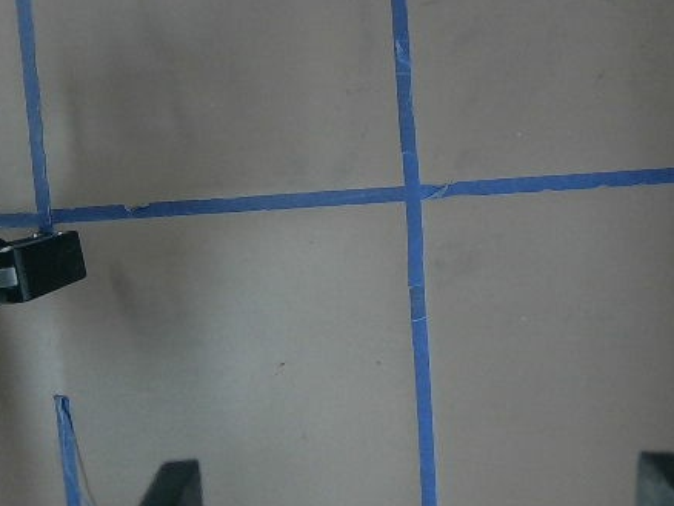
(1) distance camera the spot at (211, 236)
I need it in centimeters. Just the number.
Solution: 47.7
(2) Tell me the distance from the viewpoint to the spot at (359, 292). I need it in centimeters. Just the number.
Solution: 47.6
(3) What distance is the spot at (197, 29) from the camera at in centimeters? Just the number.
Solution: 45.7
